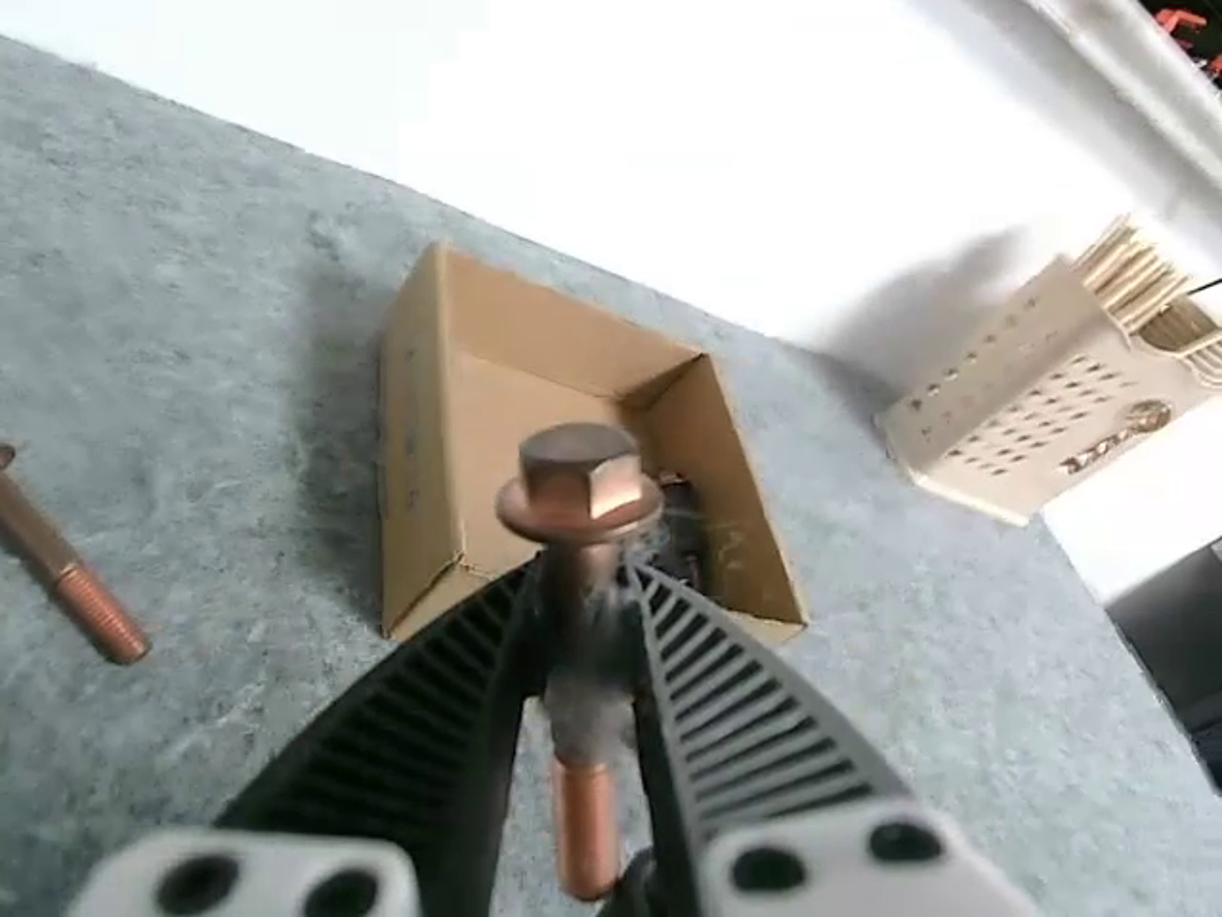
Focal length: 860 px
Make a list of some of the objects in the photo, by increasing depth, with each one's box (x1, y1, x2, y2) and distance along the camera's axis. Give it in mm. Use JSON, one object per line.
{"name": "black plastic part", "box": [628, 564, 907, 917], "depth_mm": 92}
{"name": "black plastic part", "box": [218, 564, 538, 917], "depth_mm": 93}
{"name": "black plastic part", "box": [649, 474, 710, 594], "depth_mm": 374}
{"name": "brown cardboard box", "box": [380, 245, 808, 642], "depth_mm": 396}
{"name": "beige plastic utensil holder", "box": [878, 258, 1216, 523], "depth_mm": 522}

